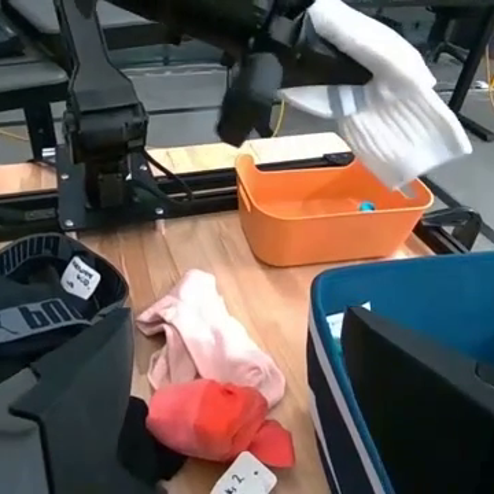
distance, fingertips to the paper tag at 80,279: 0.368 m
TCP line-up move for the white cloth at 401,129: 0.140 m to the right, 0.022 m up
fingertips to the orange bin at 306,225 along approach axis: 0.350 m
